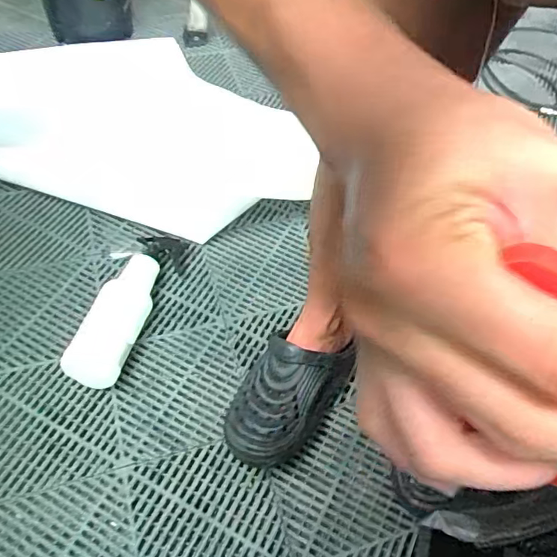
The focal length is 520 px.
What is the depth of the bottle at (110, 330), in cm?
88.3
